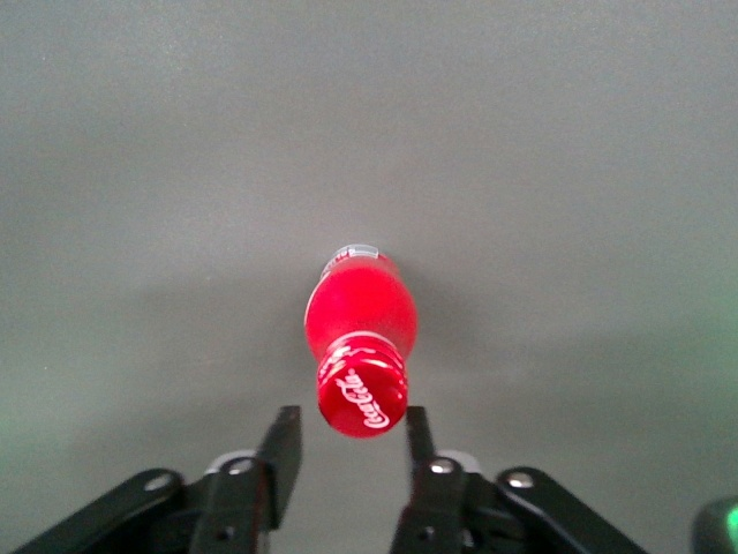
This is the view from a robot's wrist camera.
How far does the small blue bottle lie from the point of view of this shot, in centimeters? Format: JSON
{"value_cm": null}
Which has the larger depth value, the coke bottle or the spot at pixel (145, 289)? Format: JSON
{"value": "spot at pixel (145, 289)"}
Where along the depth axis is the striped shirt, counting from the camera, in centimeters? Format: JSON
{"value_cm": null}
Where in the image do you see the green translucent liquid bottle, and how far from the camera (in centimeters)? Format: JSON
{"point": null, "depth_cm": null}
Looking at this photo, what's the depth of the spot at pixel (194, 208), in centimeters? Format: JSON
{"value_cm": 30.7}
